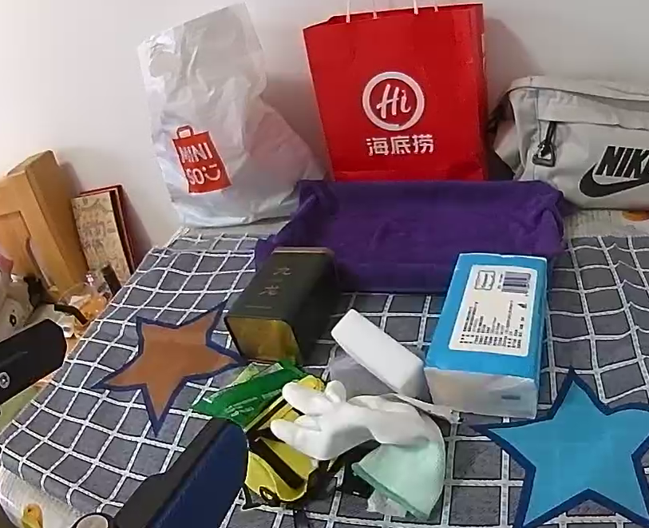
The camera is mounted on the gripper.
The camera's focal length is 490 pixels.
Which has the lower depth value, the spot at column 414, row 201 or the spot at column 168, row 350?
Should be the spot at column 168, row 350.

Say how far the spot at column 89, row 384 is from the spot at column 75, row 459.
Roughly 10.8 cm in a straight line.

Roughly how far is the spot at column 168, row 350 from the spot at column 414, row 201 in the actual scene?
38.9 cm

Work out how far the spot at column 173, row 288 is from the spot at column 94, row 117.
Around 54.9 cm.

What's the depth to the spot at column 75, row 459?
43.8 cm.

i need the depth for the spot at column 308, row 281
That's 49.8 cm.

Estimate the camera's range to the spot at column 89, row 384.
Depth: 52.8 cm.

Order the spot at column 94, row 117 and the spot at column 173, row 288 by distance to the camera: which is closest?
The closer one is the spot at column 173, row 288.

